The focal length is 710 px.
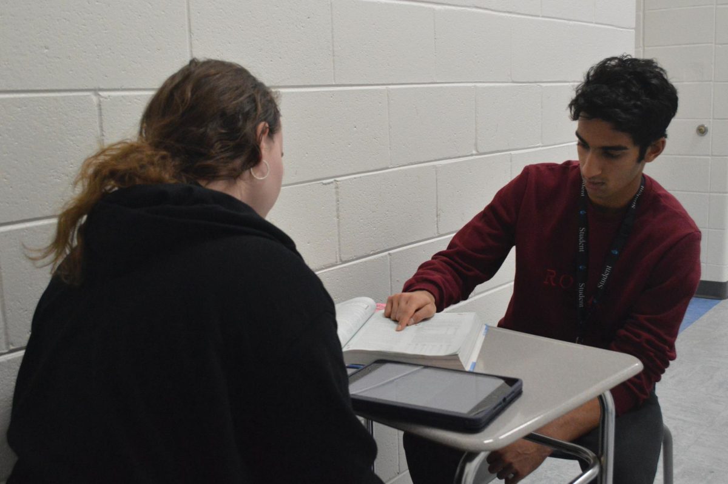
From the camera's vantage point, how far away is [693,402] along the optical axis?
278 cm

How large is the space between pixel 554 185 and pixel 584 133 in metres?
0.20

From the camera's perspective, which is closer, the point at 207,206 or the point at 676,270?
the point at 207,206

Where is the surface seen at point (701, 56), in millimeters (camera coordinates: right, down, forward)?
(1918, -1058, 4023)

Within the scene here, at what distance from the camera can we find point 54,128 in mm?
1280

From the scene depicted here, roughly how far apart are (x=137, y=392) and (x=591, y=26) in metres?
2.30

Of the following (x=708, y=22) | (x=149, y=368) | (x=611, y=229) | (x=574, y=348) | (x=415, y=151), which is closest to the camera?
(x=149, y=368)

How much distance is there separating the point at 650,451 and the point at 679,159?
3.12 metres

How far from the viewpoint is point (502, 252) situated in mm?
1889

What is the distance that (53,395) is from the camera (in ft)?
2.97

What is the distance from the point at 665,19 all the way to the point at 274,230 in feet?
12.8

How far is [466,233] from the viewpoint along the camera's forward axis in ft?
6.20

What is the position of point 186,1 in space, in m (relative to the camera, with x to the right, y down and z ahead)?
(-0.36, -0.49, 1.44)

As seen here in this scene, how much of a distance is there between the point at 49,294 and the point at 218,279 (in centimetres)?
33

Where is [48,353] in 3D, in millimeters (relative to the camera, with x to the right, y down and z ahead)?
(-417, 148, 933)

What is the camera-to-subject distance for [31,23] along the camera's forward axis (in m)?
1.23

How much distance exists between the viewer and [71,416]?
0.89m

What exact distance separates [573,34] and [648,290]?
1308 mm

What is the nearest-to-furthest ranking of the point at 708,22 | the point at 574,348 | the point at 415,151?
the point at 574,348 < the point at 415,151 < the point at 708,22

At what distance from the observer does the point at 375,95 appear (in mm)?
1855

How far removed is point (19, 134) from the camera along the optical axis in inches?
48.5

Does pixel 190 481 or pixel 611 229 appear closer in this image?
pixel 190 481

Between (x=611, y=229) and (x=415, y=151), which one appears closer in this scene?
(x=611, y=229)
